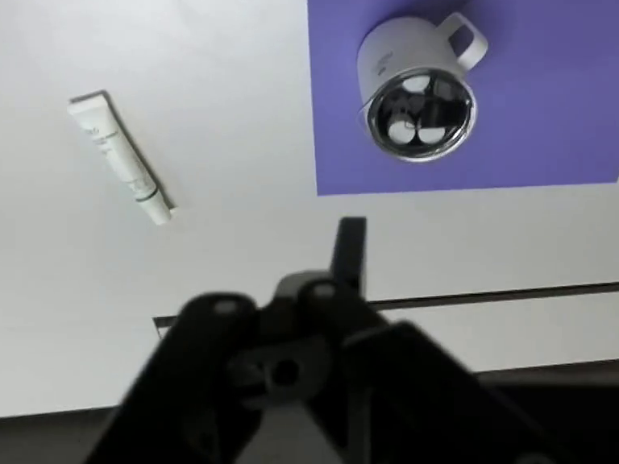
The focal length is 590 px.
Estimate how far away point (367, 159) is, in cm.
59.2
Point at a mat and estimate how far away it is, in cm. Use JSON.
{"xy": [566, 65], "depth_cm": 55.4}
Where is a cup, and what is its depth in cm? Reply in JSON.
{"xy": [397, 50], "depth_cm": 45.1}
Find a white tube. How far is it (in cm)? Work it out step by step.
Position in the image: (118, 152)
Edge pixels: (83, 96), (171, 212)
Apparent size = sqrt((171 - 83)^2 + (212 - 96)^2) = 146 px
Actual size ≈ 14.1 cm
Distance from the camera = focal length * actual size / apparent size = 590 * 14.1 / 146 = 57.0 cm
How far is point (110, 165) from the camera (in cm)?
54.2
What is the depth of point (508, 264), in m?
0.721
